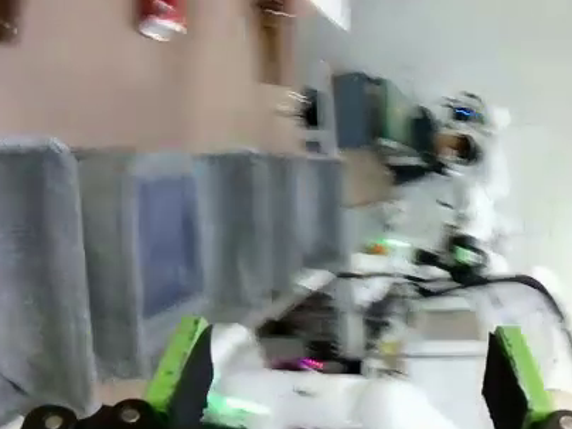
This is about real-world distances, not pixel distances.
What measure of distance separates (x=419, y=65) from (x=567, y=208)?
4.476 ft

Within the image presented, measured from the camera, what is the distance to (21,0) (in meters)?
0.41

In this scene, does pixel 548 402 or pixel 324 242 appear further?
pixel 324 242

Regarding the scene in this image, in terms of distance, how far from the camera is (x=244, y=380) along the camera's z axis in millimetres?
1001

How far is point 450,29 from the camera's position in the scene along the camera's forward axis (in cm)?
312.8

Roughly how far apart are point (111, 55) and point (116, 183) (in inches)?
8.19

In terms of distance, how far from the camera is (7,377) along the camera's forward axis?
0.37 m

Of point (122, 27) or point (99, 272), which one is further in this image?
point (122, 27)

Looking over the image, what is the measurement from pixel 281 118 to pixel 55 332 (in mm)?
728

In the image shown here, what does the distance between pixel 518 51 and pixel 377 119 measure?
170.3 cm

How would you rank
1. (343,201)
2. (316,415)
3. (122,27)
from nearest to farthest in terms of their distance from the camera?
1. (122,27)
2. (316,415)
3. (343,201)

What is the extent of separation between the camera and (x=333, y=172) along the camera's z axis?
1029 mm

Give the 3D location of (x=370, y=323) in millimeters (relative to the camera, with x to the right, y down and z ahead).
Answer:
(351, 459, 2106)

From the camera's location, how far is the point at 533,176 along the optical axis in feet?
10.00

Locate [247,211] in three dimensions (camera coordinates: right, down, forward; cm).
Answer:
(-5.1, -0.4, 67.6)

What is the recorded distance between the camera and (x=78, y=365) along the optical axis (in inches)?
14.56

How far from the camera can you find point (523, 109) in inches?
119.79

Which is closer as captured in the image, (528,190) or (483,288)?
(483,288)

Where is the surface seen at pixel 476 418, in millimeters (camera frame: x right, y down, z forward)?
(711, 778, 1749)

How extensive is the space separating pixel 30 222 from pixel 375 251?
83.55 inches

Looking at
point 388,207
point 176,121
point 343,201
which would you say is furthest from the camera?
point 388,207

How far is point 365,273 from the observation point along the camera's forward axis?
76.99 inches

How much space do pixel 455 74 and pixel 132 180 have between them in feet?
10.39
